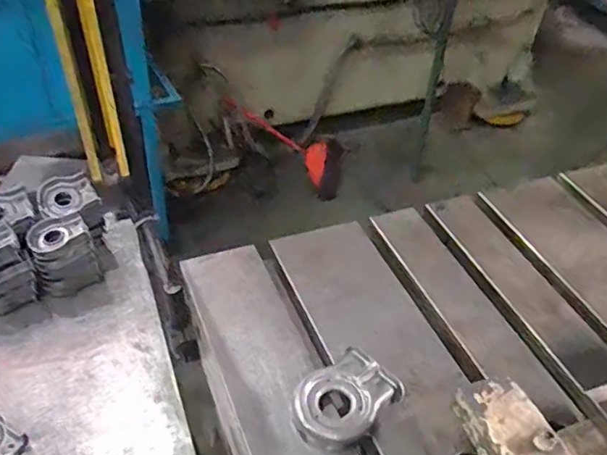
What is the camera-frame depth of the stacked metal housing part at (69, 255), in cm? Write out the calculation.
Opposite edges: (52, 218), (74, 295)
True size parallel to the image plane ≈ 17.9 cm
Size in the image = sqrt((74 - 52)^2 + (295 - 218)^2) = 80 px
Focal length ≈ 580 px
Depth = focal length * true size / size in the image = 580 * 17.9 / 80 = 129.8 cm
